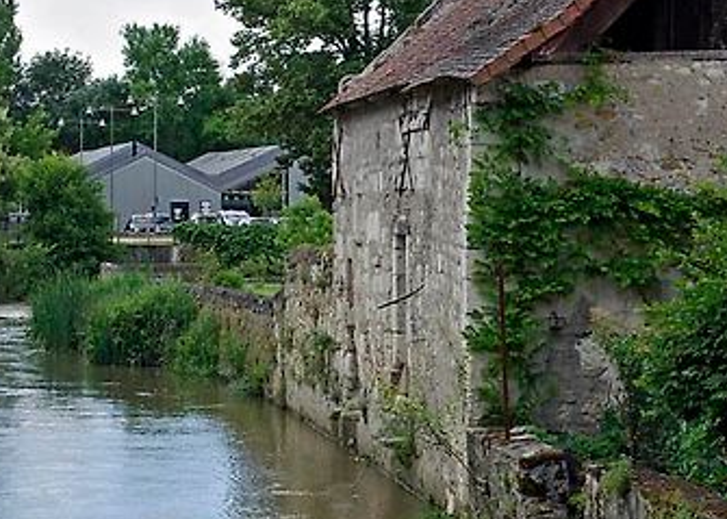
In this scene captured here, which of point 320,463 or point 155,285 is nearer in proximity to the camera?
point 320,463

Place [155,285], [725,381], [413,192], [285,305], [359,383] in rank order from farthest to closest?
[155,285], [285,305], [359,383], [413,192], [725,381]

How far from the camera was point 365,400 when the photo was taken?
76.7ft

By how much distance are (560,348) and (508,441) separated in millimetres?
1428

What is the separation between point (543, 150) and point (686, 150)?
4.02ft

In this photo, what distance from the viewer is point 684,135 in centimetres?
1685

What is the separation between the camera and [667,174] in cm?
1689

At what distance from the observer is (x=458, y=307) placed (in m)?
17.5

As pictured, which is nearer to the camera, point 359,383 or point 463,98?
point 463,98

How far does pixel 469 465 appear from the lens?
1668cm

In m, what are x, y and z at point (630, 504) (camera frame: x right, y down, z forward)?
(1.66, 1.53, 12.40)

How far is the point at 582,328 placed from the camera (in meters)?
16.9

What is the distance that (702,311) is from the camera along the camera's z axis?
999cm

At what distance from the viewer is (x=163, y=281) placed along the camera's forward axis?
134ft

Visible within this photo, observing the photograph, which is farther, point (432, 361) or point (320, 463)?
point (320, 463)

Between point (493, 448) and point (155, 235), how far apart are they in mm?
56740

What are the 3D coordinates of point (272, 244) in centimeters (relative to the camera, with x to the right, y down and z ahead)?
(-220, -37, 4906)

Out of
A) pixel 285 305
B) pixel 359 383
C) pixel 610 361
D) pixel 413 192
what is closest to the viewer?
pixel 610 361

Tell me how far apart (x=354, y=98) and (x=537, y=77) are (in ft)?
20.8

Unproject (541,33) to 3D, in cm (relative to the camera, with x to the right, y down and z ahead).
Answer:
(147, -187, 1653)

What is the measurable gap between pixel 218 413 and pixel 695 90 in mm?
13727

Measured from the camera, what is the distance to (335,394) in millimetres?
25318

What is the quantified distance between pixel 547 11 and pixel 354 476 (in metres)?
6.92
